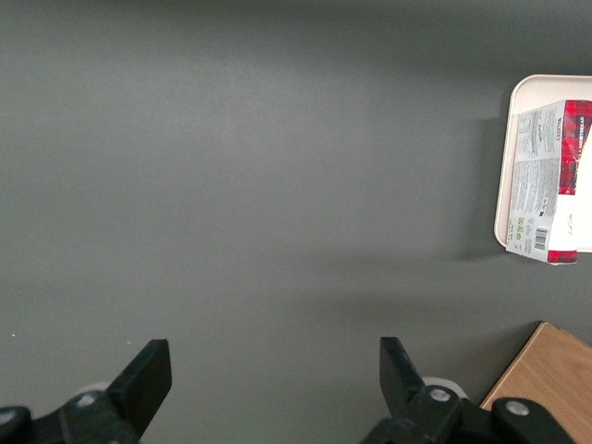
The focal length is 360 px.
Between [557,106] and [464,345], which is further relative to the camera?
[464,345]

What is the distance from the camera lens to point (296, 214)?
574 mm

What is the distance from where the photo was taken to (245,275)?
59.3 centimetres

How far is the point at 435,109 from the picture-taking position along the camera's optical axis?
1.780ft

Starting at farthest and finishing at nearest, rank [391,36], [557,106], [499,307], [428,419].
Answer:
[499,307] > [391,36] > [557,106] > [428,419]

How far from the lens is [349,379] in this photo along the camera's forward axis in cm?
61.9

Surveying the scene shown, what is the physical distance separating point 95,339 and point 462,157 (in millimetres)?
681

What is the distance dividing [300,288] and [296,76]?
333mm

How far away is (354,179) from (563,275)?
377 mm

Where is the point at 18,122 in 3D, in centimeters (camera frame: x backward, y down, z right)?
(-55.8, -16.3, -43.7)

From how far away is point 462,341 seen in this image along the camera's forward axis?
0.603 meters

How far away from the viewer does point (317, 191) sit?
0.567 meters

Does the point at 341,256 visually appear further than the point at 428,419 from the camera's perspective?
Yes

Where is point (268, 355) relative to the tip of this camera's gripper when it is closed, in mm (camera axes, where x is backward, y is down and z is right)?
(-452, 169, -39)

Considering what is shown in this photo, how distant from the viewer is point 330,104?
545 mm

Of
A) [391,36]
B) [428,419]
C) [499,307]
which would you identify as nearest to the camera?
[428,419]

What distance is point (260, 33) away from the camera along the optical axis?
0.530 meters

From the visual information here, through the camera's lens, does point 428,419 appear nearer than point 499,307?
Yes

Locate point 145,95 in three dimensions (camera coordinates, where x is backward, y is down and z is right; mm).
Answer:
(-548, -201, -235)

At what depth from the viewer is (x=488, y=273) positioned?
58.3 cm

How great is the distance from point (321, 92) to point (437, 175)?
0.720 ft

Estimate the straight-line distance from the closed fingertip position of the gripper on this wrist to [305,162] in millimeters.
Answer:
426

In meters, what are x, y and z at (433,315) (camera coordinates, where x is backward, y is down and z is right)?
(-0.597, 0.149, 0.225)

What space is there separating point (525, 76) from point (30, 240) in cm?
82.2

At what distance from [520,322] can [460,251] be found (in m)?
0.163

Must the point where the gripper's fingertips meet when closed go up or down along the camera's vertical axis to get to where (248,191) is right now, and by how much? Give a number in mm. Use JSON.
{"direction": "up", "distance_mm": 108}

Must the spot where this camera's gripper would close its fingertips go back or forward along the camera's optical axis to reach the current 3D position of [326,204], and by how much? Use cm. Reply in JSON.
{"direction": "forward", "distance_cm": 40.7}
